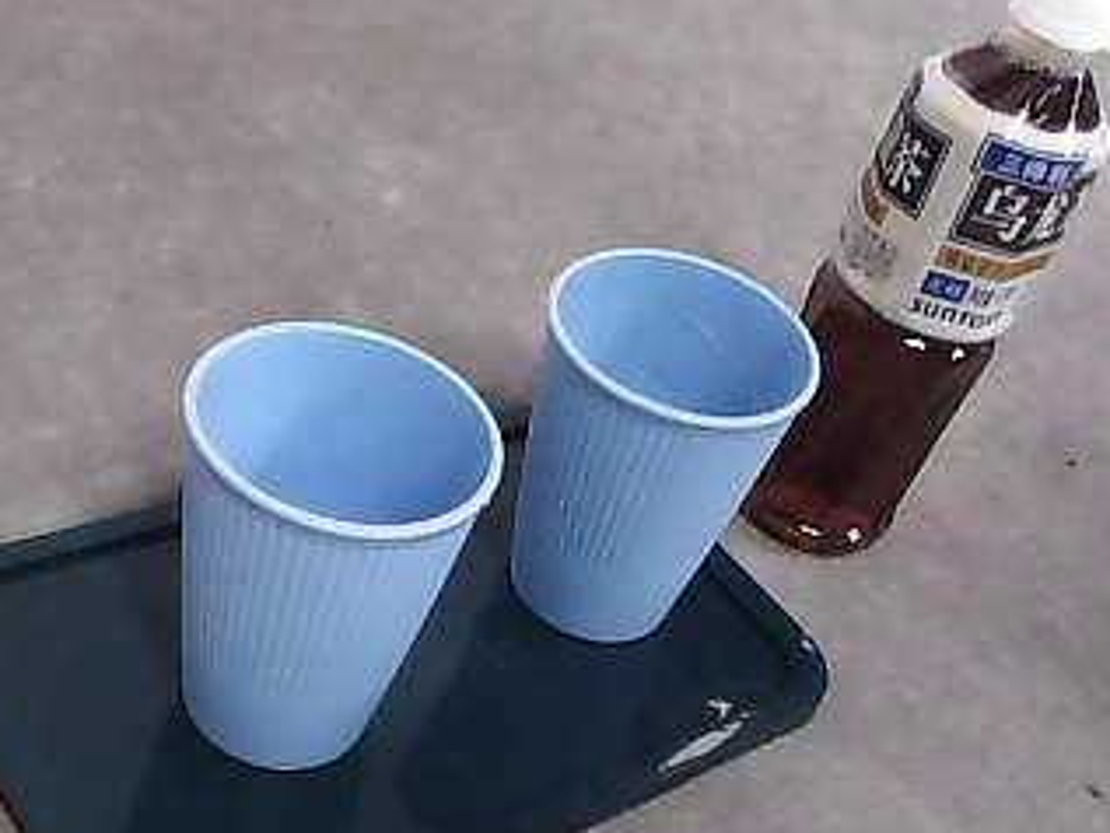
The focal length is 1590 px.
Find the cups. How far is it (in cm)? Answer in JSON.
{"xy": [323, 568], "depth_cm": 39.0}
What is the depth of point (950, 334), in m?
0.498
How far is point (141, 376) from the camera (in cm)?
57.5
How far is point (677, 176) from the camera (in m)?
0.767
